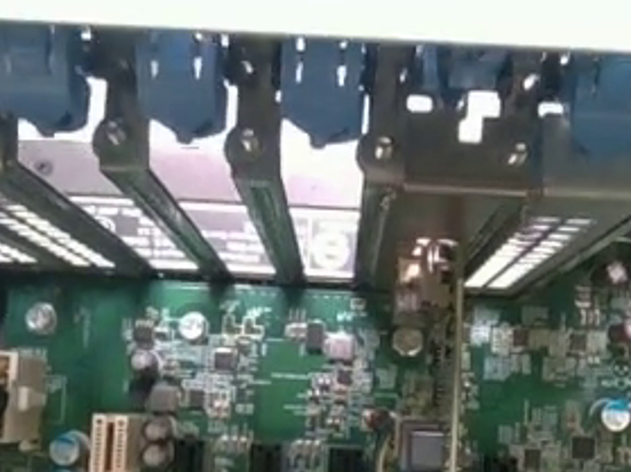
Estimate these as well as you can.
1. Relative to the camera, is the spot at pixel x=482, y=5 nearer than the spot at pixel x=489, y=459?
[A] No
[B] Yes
[B]
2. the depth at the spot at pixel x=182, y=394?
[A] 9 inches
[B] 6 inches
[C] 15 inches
[A]
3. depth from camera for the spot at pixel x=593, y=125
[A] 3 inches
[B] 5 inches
[B]
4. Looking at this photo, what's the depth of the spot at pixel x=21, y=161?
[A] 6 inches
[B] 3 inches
[A]
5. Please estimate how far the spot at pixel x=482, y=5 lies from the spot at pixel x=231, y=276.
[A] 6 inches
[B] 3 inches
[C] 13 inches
[A]
